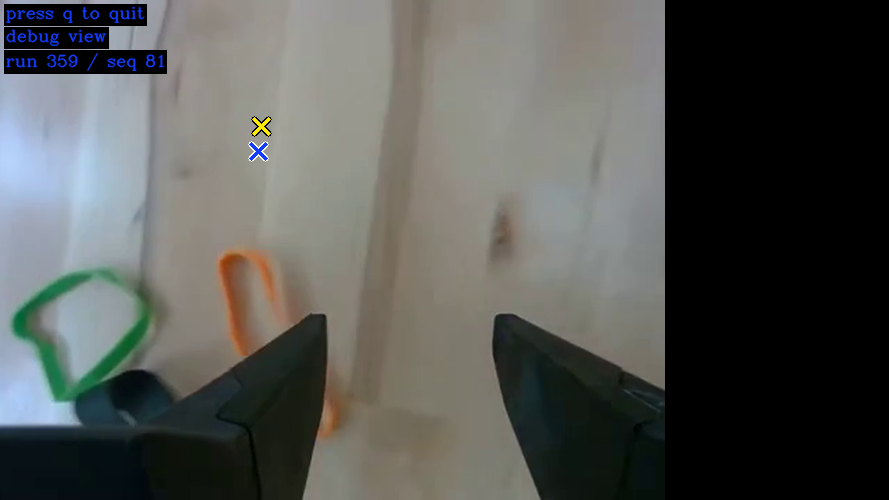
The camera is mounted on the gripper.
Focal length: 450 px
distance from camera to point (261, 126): 7.1 inches
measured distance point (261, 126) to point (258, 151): 0.4 inches
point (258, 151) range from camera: 7.1 inches
